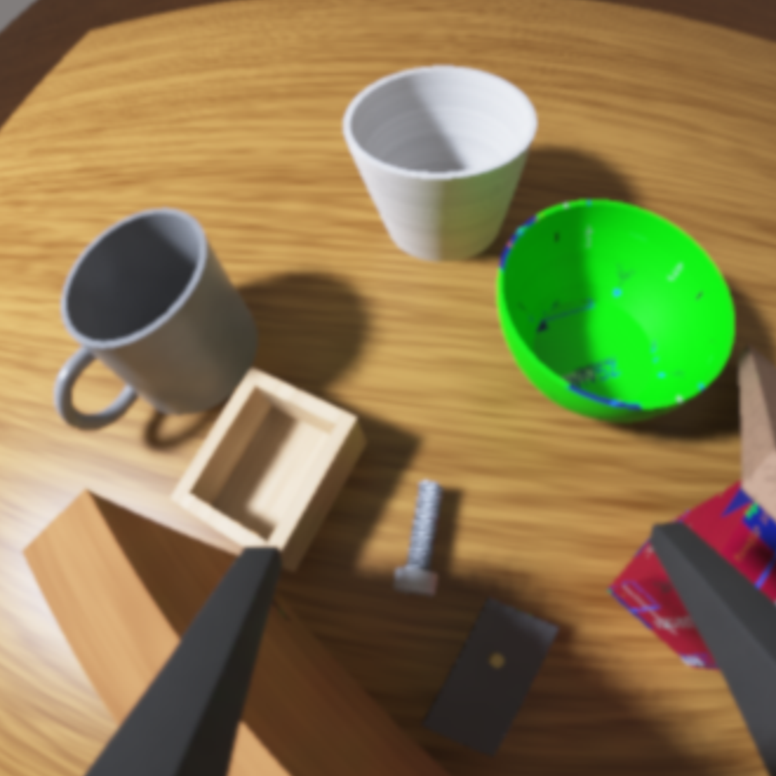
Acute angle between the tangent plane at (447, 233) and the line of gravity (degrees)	11
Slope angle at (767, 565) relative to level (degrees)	0
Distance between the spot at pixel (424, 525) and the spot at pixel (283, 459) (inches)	3.1
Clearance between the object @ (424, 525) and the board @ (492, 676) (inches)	0.9
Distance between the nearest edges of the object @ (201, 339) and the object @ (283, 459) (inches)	0.8
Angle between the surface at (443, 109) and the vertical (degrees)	10
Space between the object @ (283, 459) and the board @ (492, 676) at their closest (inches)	3.4
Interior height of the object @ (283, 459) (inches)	1.1
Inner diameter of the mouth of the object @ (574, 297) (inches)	4.4
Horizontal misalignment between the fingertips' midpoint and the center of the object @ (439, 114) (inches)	8.9
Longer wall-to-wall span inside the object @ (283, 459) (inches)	2.4
